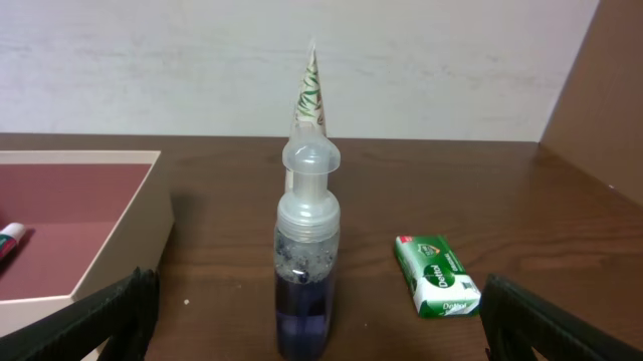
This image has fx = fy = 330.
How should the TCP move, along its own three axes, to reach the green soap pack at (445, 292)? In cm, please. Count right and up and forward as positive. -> 10.9, -13.5, 14.4
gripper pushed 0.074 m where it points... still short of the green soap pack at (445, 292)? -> Yep
